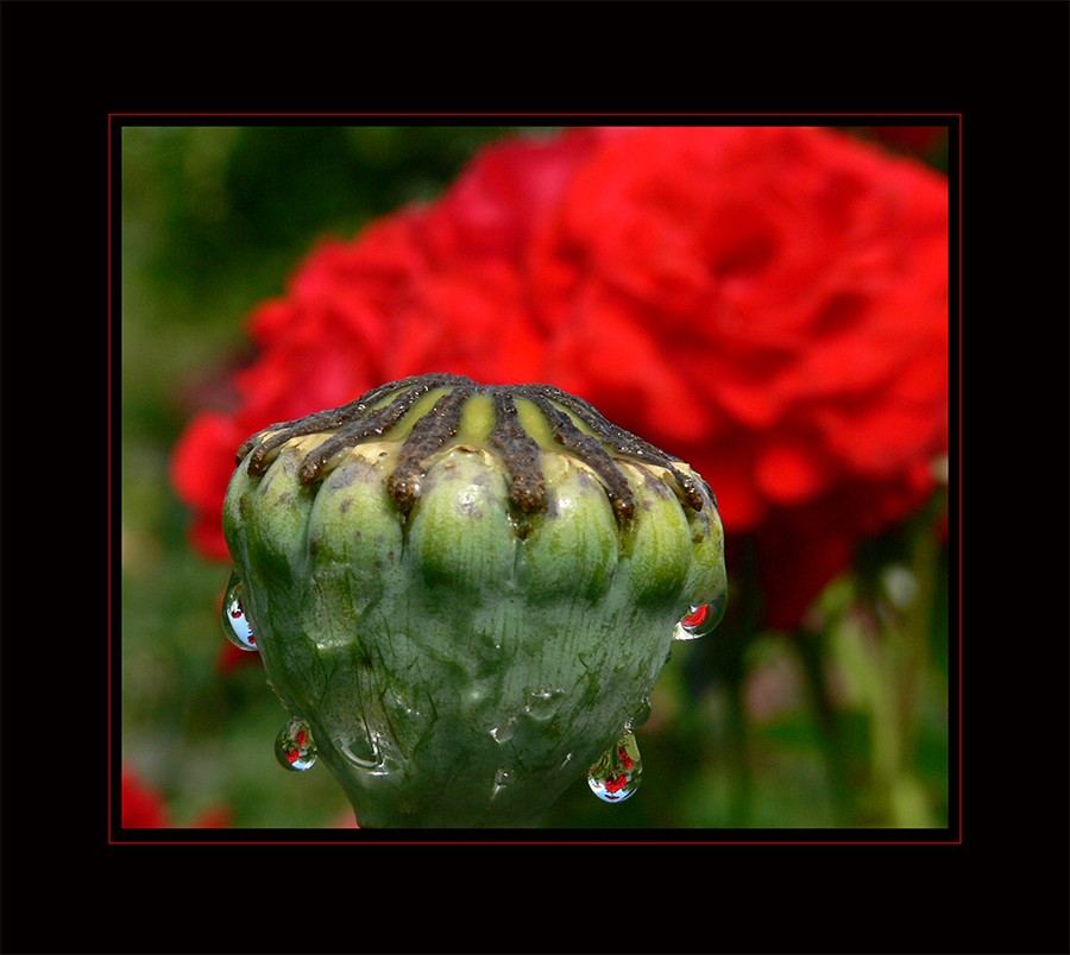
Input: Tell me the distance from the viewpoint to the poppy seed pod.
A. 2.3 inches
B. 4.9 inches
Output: B.
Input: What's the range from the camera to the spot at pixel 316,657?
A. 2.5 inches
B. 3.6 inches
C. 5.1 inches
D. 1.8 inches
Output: C.
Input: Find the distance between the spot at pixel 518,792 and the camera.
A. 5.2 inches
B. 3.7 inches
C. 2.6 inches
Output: A.
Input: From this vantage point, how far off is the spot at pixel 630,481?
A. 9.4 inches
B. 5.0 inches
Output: B.
